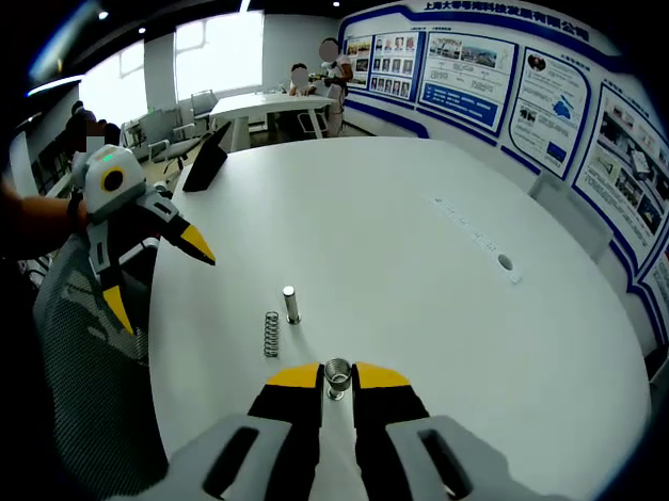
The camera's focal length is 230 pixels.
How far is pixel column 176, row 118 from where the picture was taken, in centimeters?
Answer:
roughly 273.4 centimeters
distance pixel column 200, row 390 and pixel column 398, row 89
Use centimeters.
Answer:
roughly 336.2 centimeters
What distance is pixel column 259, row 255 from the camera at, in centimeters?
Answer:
roughly 32.1 centimeters
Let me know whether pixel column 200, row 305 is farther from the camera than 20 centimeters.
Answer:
yes
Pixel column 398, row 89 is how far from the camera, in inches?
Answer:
roughly 93.5 inches
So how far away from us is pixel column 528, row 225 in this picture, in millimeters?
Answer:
roughly 467 millimeters
